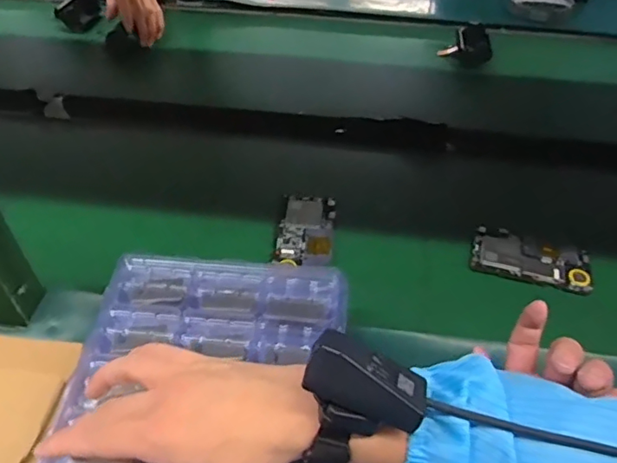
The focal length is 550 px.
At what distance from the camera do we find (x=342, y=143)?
2.501 feet

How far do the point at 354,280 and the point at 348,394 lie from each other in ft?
0.92

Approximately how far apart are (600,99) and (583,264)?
1.270ft

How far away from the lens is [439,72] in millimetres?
915

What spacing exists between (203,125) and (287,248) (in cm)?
26.3

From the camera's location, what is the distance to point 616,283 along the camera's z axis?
1.910ft

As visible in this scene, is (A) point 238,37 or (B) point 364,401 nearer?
(B) point 364,401

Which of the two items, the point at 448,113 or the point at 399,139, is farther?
the point at 448,113

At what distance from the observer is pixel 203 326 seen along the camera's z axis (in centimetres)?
46.3

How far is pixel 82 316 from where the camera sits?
0.54 metres

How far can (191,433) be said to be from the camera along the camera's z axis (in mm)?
333

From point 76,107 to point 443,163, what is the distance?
0.52 metres

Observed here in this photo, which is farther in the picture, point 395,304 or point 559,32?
point 559,32

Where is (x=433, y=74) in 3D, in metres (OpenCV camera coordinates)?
(0.211, -0.263, 0.925)

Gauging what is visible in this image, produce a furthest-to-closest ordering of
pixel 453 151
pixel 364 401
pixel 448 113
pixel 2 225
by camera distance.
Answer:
pixel 448 113 → pixel 453 151 → pixel 2 225 → pixel 364 401

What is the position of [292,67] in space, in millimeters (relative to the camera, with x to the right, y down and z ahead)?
(-29, -297, 996)

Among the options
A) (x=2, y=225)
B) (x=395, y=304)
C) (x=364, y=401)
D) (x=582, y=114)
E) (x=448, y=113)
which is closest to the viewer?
(x=364, y=401)

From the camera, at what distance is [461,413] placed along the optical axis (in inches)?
12.37

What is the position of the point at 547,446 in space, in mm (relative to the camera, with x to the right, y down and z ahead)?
(132, 119, 305)

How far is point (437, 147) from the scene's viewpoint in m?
0.74

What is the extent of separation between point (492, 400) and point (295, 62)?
0.79 meters

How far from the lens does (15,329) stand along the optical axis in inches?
20.47

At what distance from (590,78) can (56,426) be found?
34.08 inches
